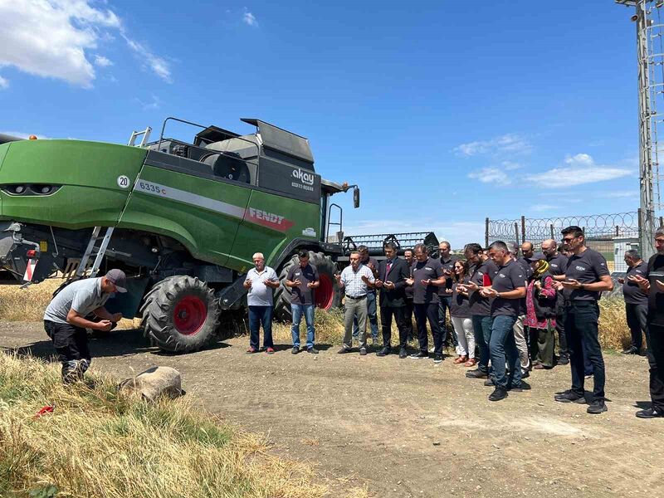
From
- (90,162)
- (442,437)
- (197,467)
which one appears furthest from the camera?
(90,162)

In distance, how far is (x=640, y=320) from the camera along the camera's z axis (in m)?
7.34

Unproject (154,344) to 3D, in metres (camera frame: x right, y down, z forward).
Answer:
(-2.81, 1.51, 7.46)

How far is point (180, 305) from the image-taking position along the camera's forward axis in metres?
7.64

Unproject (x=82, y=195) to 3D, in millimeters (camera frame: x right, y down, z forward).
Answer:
(-3553, -763, 6695)

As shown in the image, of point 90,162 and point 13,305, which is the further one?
point 13,305

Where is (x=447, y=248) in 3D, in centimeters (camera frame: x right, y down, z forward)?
(193, -1, 783)

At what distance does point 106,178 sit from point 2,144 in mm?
1646

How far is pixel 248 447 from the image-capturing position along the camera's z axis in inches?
150

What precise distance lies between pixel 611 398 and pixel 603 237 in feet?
23.4

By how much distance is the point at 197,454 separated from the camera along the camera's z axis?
3223mm

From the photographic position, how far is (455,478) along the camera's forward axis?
338 cm

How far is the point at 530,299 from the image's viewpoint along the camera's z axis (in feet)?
23.1

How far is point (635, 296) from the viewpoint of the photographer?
23.9 feet

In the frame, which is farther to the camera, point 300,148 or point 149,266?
point 300,148

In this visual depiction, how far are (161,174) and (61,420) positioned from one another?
4.57 meters

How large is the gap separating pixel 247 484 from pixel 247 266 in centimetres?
624

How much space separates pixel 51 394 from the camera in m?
4.27

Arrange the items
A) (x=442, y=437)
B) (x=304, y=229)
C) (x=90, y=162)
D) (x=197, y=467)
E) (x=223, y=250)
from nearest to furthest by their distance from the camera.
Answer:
(x=197, y=467) → (x=442, y=437) → (x=90, y=162) → (x=223, y=250) → (x=304, y=229)

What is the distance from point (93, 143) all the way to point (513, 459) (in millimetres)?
6590

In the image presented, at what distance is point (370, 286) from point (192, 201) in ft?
10.9

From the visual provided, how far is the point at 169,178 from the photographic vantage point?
7.56 meters

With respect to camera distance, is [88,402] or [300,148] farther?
[300,148]
